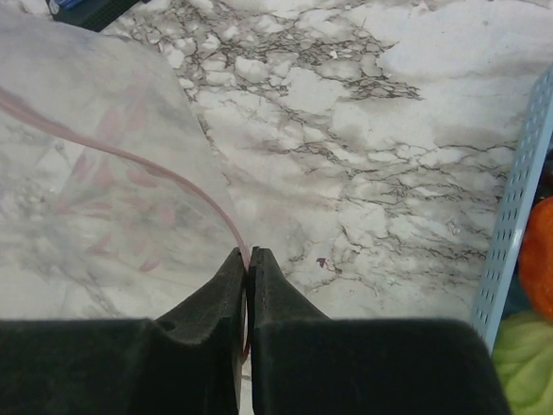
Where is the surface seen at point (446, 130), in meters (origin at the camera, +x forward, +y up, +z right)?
(0.322, 0.067, 0.147)

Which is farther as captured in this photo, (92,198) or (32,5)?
(32,5)

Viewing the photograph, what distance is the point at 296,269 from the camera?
347 mm

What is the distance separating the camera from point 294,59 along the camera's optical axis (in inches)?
14.31

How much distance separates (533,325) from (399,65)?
9.21 inches

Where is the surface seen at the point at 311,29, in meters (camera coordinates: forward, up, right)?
(0.361, 0.174, 0.034)

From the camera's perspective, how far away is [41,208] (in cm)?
43.4

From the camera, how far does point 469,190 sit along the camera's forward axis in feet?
1.027

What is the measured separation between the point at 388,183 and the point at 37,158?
0.409m

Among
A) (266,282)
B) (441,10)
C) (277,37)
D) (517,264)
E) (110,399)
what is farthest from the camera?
(277,37)

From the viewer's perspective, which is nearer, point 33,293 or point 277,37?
point 277,37

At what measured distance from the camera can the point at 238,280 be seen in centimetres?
10.6

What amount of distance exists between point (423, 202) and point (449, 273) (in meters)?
0.063

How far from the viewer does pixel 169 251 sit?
0.383 m

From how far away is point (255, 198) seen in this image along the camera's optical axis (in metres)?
0.363

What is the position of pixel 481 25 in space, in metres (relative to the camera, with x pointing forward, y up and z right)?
(0.321, 0.158, 0.178)

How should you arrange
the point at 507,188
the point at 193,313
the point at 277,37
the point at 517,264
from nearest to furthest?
1. the point at 193,313
2. the point at 517,264
3. the point at 507,188
4. the point at 277,37

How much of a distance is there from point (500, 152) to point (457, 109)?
0.168 ft

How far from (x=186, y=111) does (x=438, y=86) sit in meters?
0.249

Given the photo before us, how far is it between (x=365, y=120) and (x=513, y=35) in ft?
0.456

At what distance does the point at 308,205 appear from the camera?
1.144 feet

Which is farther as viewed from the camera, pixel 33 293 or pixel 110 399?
pixel 33 293

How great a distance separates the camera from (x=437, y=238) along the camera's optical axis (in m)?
0.317
